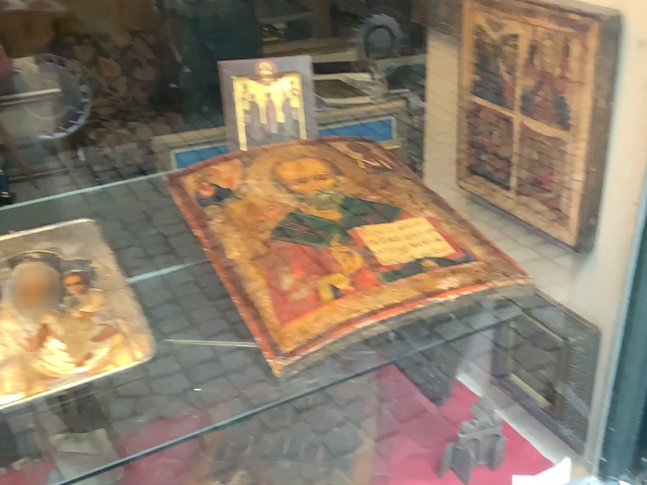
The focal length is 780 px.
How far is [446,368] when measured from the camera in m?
1.00

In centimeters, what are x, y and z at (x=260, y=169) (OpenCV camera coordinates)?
(-7, -8, 81)

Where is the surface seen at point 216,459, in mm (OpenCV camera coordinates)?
(-128, 260, 937)

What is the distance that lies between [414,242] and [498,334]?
0.17 metres

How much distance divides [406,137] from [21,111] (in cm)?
39

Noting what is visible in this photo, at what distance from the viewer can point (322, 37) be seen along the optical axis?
72 centimetres

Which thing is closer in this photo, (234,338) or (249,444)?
(234,338)

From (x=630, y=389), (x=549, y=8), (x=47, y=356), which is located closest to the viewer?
(x=549, y=8)

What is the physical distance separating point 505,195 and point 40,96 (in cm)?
55

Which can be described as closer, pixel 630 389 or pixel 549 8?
pixel 549 8

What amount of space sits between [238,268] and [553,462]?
79 cm

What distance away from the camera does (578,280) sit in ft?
3.88

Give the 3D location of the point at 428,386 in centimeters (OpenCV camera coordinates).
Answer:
(13, 18, 100)

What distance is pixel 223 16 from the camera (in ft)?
2.18

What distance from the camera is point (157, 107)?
26.5 inches

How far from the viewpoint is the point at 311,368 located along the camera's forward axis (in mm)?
924

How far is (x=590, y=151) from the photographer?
1.08 m

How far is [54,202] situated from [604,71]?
2.42 feet

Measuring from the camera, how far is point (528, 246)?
1332 mm

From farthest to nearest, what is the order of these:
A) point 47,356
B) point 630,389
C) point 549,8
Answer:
point 630,389, point 47,356, point 549,8

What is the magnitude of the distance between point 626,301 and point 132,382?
26.8 inches

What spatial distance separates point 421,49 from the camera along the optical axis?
783mm

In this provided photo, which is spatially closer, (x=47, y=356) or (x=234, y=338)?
(x=234, y=338)
